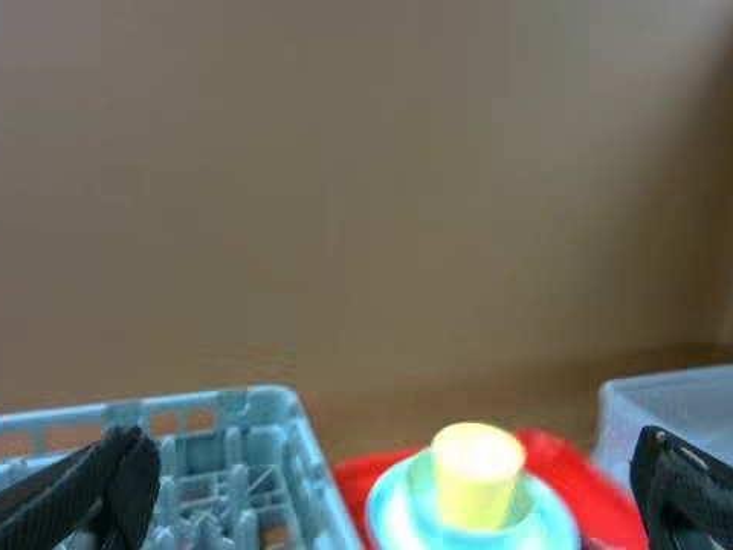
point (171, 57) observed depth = 20.9 inches
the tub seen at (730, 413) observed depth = 23.7 inches
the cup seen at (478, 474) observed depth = 15.3 inches
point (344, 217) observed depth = 25.3 inches
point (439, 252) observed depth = 27.7 inches
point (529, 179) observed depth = 28.4 inches
